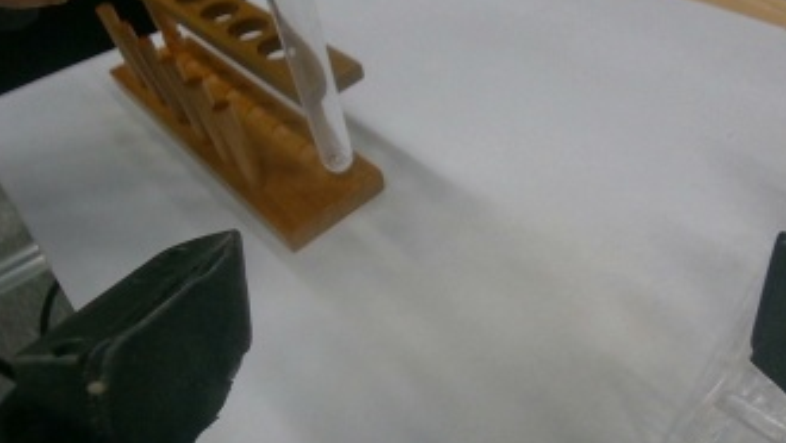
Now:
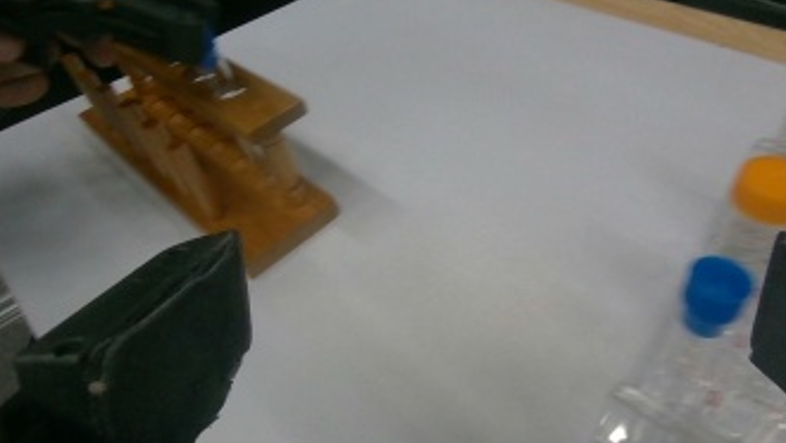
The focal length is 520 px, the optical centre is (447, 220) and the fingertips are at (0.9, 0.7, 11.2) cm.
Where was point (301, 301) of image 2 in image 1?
[346, 278]
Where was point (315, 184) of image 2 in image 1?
[361, 156]
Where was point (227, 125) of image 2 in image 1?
[269, 88]
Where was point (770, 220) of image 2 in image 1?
out of view
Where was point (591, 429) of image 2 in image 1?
[663, 433]
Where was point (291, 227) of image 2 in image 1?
[336, 199]
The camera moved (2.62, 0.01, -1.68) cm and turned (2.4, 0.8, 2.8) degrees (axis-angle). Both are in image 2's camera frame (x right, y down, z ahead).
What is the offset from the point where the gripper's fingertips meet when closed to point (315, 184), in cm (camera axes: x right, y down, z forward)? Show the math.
Same point in image 1: (361, 156)
Lens distortion: small
Without the rotation = (361, 156) rotated by (-2.4, -0.8, -2.8) degrees = (351, 182)
Parallax in x = 351 - 315 = 36 px
Pixels from centre = 351 - 447 = -96 px
Depth = (focal length * move right - pixels from centre * move ahead) / parallax = (520 * 2.62 - (-96) * (-1.68)) / 36 = (1362.4 - 161.28) / 36 = 1201.12 / 36 = 33.4 cm
Right of the camera = (x - centre x) * depth / focal length = (315 - 447) * 33.4 / 520 = -8.5 cm
Down from the camera = (y - centre y) * depth / focal length = (184 - 220) * 33.4 / 520 = -2.3 cm
From the fingertips = (right, down, depth) - fingertips = (-8.5, -2.3, 33.4) - (0.9, 0.7, 11.2) = (-9.4, -3.0, 22.2) cm
Would the fingertips close on that exact spot? no
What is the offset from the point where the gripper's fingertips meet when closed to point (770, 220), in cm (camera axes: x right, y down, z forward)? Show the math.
Same point in image 1: out of view, so can't triangulate
Depth by eye ≈ 15.5 cm
Right of the camera = (x - centre x) * depth / focal length = (770 - 447) * 15.5 / 520 = 9.6 cm
Down from the camera = (y - centre y) * depth / focal length = (220 - 220) * 15.5 / 520 = 0.0 cm
From the fingertips = (right, down, depth) - fingertips = (9.6, 0.0, 15.5) - (0.9, 0.7, 11.2) = (8.7, -0.7, 4.3) cm
Would the fingertips close on that exact spot? no
